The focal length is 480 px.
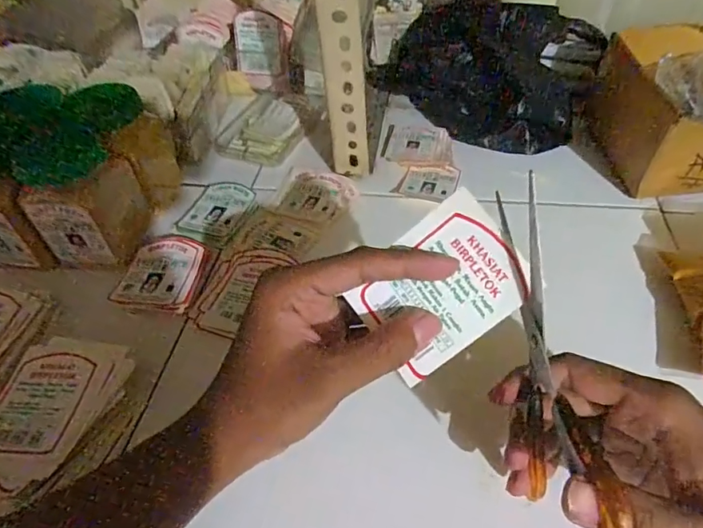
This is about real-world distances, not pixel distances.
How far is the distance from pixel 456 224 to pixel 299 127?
0.36 meters

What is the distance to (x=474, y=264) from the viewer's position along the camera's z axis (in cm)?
22.5

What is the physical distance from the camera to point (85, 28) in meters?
0.67

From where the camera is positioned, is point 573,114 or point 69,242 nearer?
point 69,242

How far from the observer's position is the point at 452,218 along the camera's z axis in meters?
0.23

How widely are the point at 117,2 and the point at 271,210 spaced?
42.5 centimetres

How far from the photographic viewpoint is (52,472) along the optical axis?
301mm

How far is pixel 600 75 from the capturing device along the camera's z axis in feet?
1.52

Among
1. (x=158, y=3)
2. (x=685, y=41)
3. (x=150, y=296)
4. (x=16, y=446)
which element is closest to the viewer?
(x=16, y=446)

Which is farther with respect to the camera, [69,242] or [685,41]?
[685,41]

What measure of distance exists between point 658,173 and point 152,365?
1.479 ft

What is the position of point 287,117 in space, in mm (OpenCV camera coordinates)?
(-71, -166, 548)

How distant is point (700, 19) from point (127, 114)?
0.54 meters

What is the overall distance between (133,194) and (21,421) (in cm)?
19.7

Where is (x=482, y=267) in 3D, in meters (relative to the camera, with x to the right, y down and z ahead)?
(0.063, 0.002, 0.224)

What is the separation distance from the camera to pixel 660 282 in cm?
35.8

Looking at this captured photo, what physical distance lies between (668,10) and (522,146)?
0.18 meters

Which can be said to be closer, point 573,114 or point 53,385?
point 53,385

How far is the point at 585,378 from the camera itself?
0.23m

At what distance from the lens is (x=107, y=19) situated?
26.49 inches

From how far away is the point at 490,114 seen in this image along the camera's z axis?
519mm

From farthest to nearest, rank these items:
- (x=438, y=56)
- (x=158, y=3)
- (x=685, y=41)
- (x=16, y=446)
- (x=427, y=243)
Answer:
(x=158, y=3), (x=438, y=56), (x=685, y=41), (x=16, y=446), (x=427, y=243)

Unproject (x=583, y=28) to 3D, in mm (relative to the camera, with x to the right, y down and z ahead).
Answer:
(238, -240, 483)
